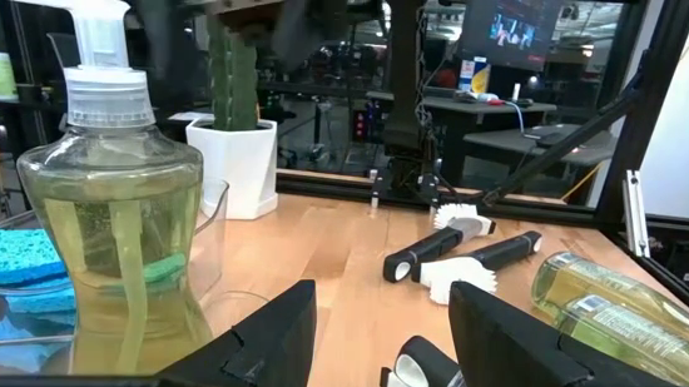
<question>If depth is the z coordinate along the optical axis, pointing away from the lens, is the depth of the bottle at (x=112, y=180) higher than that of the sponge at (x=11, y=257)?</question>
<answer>No.</answer>
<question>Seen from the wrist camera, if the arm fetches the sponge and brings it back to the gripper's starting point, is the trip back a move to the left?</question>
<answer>No.</answer>
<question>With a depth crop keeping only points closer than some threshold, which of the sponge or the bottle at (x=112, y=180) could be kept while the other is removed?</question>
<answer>The bottle.</answer>
